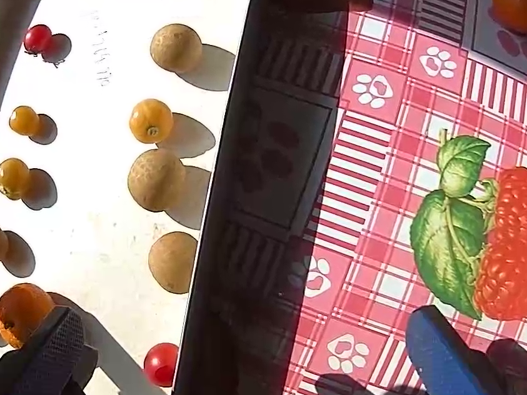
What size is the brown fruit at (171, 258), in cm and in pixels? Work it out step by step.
Physical size ≈ 2.6 cm
Edge pixels: (165, 289), (177, 231)
Size in pixels = √((177 - 165)² + (289 - 231)²) = 59 px
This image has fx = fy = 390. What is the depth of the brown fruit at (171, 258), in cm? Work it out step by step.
Distance = focal length × physical size / size in pixels = 390 × 2.6 / 59 = 17.2 cm
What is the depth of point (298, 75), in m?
0.185
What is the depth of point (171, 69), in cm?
18.0
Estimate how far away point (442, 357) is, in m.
0.085
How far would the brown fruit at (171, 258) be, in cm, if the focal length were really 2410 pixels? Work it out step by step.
Distance = focal length × physical size / size in pixels = 2410 × 2.6 / 59 = 106.2 cm
